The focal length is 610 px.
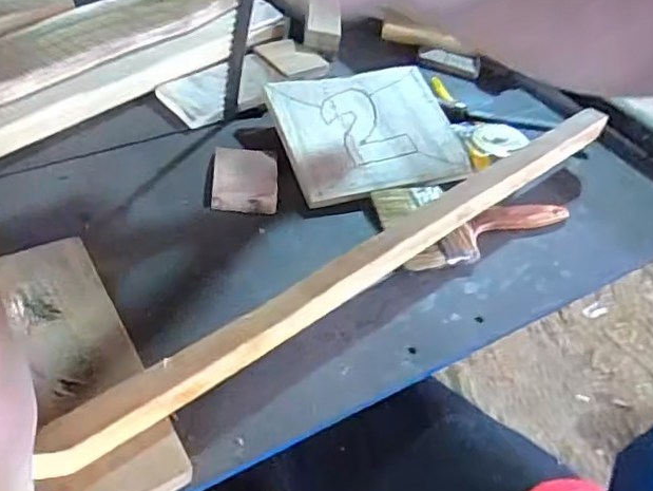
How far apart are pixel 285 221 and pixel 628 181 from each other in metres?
0.372

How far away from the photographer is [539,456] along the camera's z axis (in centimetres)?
50.5

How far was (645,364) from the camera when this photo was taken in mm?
1535

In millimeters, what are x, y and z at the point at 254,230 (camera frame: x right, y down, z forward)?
(-64, -14, 533)

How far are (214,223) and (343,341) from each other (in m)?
0.151

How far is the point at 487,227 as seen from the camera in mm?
582

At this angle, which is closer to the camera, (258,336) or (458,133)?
(258,336)

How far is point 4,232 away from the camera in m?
0.463

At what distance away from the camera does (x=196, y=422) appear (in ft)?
1.351

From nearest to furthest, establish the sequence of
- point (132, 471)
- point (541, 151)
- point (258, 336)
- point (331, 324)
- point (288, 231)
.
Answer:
point (132, 471) → point (258, 336) → point (331, 324) → point (288, 231) → point (541, 151)

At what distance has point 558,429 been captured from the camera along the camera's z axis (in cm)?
136.2

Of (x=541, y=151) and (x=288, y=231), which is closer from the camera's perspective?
(x=288, y=231)

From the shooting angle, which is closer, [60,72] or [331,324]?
[331,324]

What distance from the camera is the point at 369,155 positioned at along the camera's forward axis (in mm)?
596

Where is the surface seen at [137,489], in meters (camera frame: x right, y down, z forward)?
(-0.111, 0.141, 0.361)

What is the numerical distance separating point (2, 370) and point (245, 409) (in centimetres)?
23.3

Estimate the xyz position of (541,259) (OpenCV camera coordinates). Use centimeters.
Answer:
(18.8, 1.0, 57.8)

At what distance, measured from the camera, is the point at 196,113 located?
602mm

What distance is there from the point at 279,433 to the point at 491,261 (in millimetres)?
247

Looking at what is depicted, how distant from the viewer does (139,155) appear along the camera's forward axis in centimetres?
56.4

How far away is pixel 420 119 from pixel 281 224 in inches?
7.70

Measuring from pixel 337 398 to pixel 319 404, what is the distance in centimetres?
1.4

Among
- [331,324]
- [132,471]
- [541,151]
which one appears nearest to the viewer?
[132,471]
